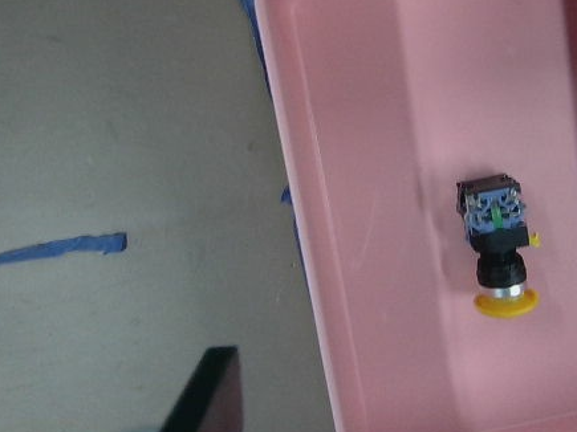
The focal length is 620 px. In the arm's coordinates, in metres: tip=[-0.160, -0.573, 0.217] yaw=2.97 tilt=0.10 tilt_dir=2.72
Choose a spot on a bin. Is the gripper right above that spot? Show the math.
Bin: at (297, 186)
Where the gripper would land: (365, 184)
Offset right in the image ≈ -0.036 m
Offset up in the image ≈ 0.021 m
Image right, in the arm's axes = (cos(yaw), sin(yaw)) = (cos(2.97), sin(2.97)) = (-0.985, 0.171)
Image up, in the arm's axes = (-sin(yaw), cos(yaw)) = (-0.171, -0.985)
Move = offset right × image right + offset up × image up = -0.036 × (-0.985, 0.171) + 0.021 × (-0.171, -0.985) = (0.032, -0.027) m
New position = tip + move = (-0.160, -0.573) + (0.032, -0.027) = (-0.128, -0.600) m
Length of the move = √(0.032² + (-0.027)²) = 0.042 m
Lined up (within 0.02 m)? 0.042 ≥ 0.02, so no
